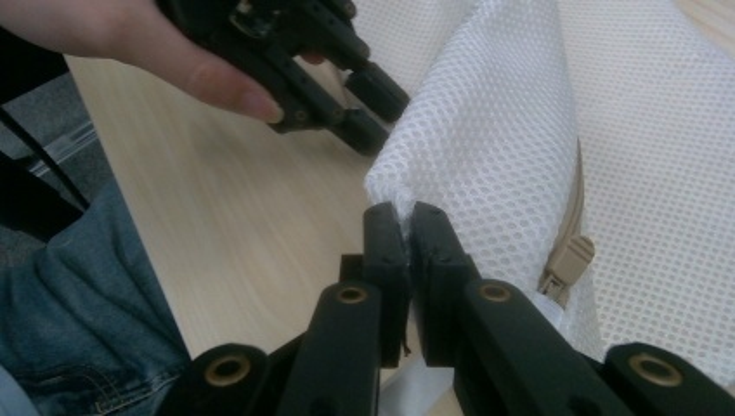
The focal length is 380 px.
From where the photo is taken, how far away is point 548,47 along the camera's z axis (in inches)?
8.39

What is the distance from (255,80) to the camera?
0.171 metres

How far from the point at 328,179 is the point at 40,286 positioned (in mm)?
235

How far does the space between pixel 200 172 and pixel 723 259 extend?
30.0cm

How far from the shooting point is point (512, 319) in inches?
2.50

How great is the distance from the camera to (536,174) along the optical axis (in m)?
0.155

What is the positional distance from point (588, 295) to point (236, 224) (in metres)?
0.200

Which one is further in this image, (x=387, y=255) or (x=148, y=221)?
(x=148, y=221)

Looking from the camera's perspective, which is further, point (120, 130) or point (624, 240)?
point (120, 130)

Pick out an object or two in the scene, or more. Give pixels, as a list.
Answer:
- white mesh laundry bag (486, 148)

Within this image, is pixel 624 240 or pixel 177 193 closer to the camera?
pixel 624 240

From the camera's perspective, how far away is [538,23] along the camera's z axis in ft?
0.710

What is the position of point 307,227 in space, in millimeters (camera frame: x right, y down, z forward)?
(-36, 12, 228)

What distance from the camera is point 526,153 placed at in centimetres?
16.4

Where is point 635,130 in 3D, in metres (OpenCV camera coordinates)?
(0.151, -0.043, 0.211)

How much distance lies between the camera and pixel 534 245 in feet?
0.433

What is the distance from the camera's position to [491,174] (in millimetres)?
151

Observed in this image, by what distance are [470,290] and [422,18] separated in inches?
9.75
